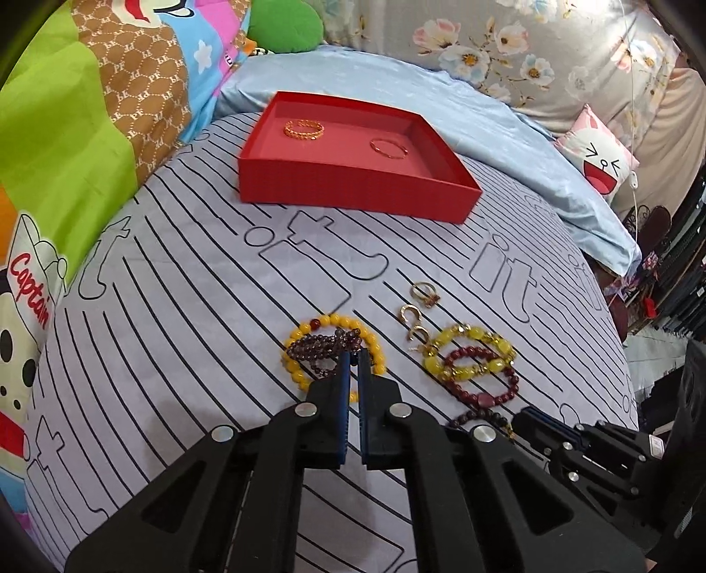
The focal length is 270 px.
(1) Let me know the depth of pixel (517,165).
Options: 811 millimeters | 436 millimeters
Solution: 436 millimeters
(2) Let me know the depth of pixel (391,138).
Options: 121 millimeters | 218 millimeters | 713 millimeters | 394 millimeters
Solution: 394 millimeters
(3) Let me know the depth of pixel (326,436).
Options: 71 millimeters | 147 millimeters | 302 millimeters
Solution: 71 millimeters
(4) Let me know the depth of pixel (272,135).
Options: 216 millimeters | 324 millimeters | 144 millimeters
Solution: 324 millimeters
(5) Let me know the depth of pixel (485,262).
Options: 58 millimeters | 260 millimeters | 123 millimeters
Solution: 260 millimeters
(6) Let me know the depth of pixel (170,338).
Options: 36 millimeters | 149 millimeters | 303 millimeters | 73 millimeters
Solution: 149 millimeters
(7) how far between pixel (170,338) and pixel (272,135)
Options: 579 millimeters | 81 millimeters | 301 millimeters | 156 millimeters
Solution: 301 millimeters
